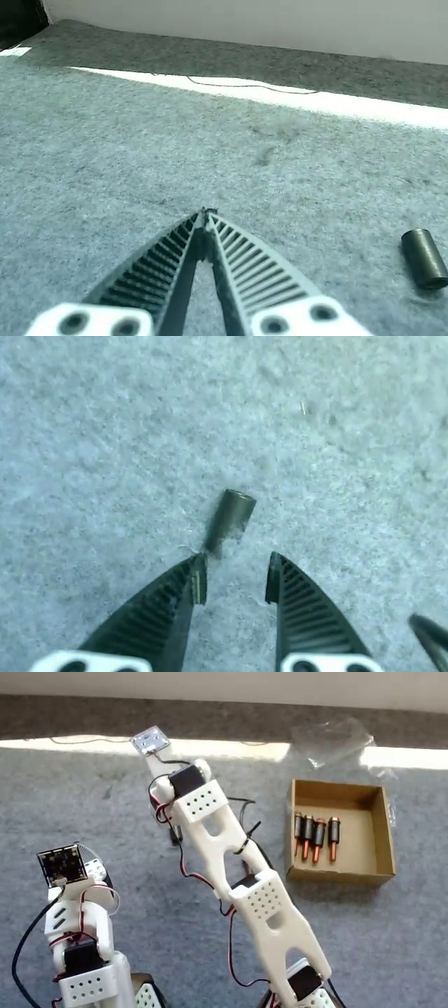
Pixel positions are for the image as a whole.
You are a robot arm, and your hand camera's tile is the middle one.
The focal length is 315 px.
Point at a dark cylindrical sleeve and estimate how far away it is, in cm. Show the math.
Position in the image: (232, 517)
Edges: (213, 517), (244, 530)
Size in pixels = √((244 - 213)² + (530 - 517)²) = 34 px
Real size ≈ 1.9 cm
Distance from the camera = focal length × real size / size in pixels = 315 × 1.9 / 34 = 17.6 cm
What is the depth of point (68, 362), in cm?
17.2
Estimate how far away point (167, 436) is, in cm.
17.6
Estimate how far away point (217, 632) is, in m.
0.190
